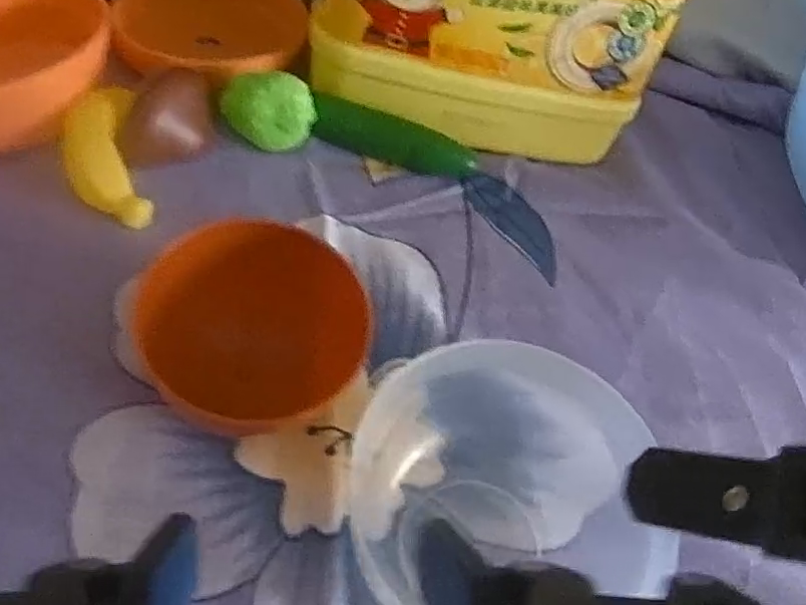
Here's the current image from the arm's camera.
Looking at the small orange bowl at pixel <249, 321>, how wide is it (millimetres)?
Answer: approx. 65 millimetres
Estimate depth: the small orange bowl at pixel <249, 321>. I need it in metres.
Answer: approx. 0.220 metres
